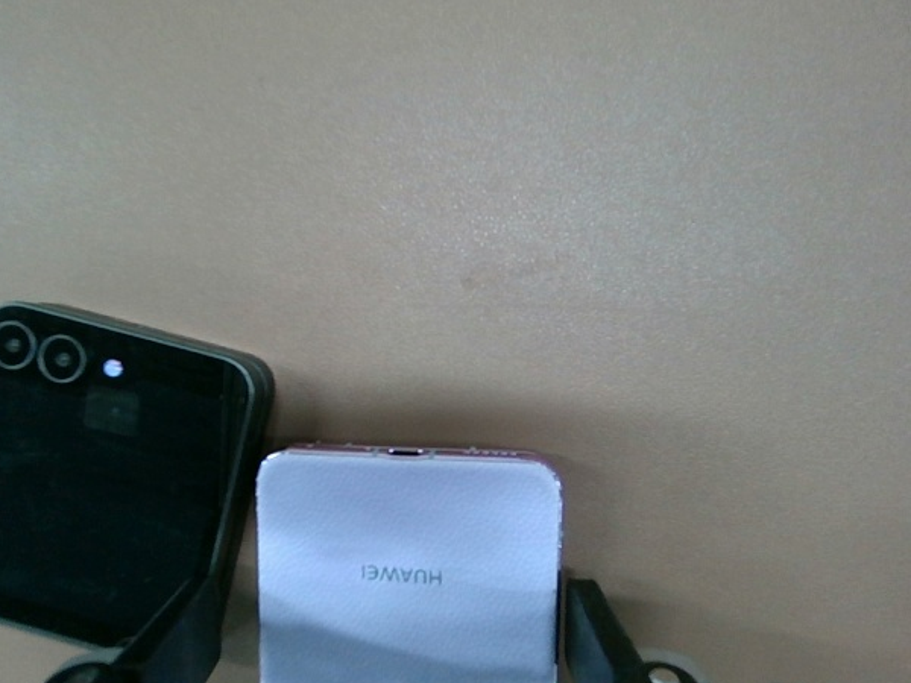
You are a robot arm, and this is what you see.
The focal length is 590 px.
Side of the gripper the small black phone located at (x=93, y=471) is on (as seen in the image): left
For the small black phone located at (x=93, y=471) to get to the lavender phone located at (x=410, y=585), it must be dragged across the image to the right.
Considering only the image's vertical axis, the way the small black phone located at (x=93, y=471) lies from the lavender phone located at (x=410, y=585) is up.
